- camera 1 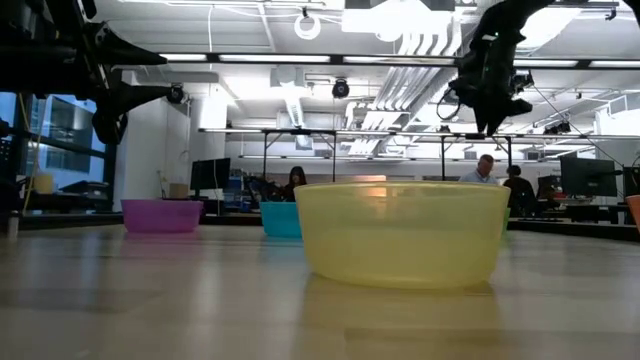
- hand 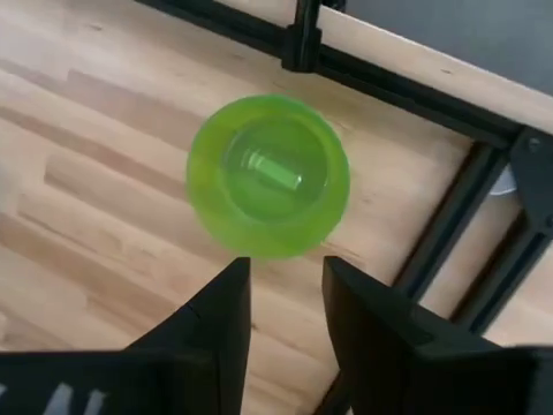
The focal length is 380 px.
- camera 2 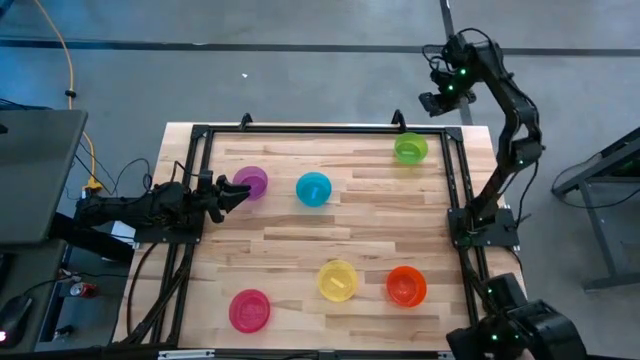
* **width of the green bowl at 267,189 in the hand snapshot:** 5 inches
